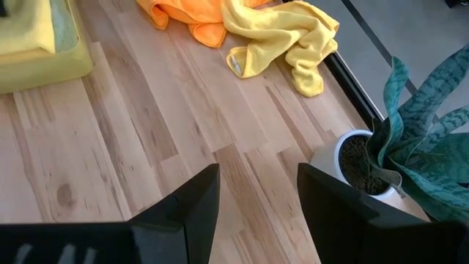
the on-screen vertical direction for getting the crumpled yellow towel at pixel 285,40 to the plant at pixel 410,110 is down
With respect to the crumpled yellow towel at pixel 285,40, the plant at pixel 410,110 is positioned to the right in the frame.
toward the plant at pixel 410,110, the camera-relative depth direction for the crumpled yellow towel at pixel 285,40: closer
